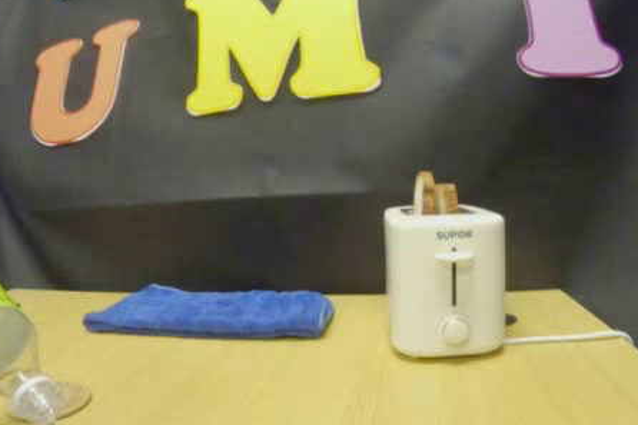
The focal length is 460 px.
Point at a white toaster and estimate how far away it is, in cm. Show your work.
Location: (448, 268)
Edges: (386, 282), (504, 280)
Span in pixels = √((504 - 386)² + (282 - 280)²) = 118 px
Real span ≈ 12.3 cm
Depth = focal length · real span / span in pixels = 460 · 12.3 / 118 = 47.9 cm
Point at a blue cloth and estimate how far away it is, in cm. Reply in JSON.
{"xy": [162, 311], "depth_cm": 61.8}
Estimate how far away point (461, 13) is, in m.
0.576
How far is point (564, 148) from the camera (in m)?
0.591
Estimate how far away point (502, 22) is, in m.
0.555
